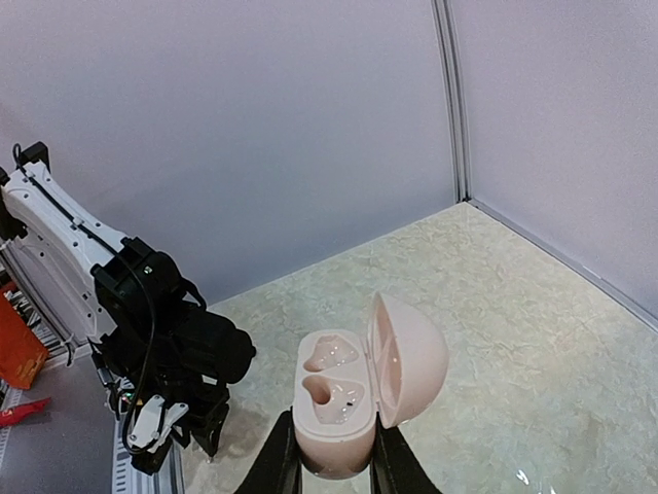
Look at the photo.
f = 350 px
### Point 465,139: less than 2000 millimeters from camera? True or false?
True

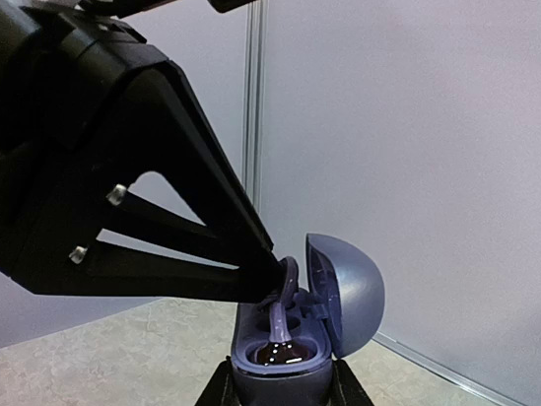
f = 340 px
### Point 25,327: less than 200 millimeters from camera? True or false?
False

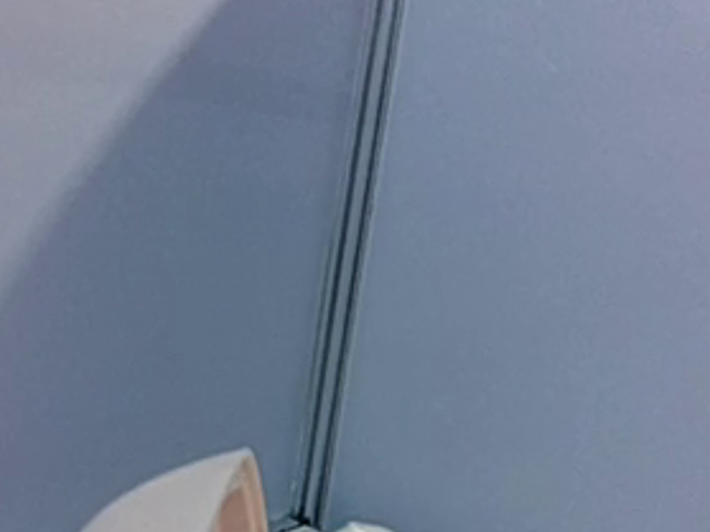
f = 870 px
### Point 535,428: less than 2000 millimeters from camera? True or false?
True

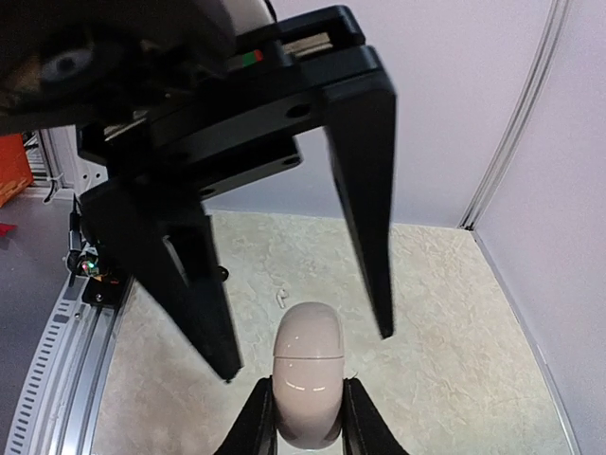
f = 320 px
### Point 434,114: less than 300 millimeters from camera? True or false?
False

